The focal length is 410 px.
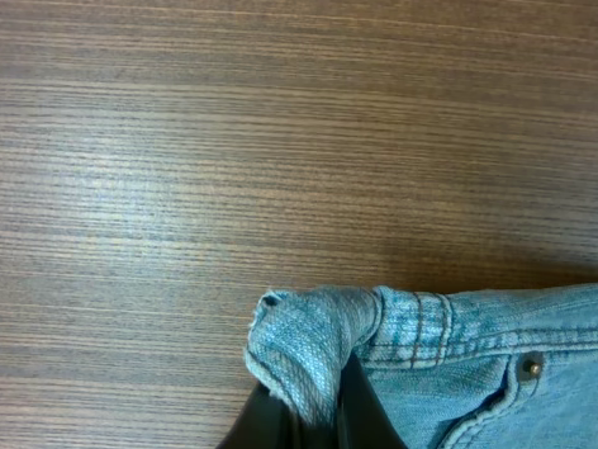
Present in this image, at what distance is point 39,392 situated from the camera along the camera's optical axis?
0.20m

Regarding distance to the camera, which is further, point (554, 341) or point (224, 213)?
point (224, 213)

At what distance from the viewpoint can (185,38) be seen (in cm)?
19.5

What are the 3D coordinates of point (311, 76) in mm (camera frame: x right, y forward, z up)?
(6, 191, 68)

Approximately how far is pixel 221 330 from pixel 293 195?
71mm

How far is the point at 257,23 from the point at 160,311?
0.14 m

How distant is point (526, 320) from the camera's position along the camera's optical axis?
6.07 inches

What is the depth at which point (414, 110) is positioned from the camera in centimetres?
18.8

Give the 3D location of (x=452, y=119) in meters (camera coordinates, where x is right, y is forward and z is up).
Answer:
(0.071, 0.187, 0.048)

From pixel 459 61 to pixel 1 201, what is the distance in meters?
0.23

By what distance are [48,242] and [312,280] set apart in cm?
12.7

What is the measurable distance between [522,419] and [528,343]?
36 millimetres

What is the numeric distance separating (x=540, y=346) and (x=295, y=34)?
17.0 cm

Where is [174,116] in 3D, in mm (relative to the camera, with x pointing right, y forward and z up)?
(-58, 195, 51)

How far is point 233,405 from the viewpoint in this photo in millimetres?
194

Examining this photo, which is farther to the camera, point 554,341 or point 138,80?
point 138,80

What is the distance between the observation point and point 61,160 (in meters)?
0.20

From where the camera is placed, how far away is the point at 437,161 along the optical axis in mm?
187

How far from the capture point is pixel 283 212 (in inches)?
7.57

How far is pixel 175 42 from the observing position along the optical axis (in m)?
0.20

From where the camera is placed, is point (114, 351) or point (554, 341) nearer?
point (554, 341)
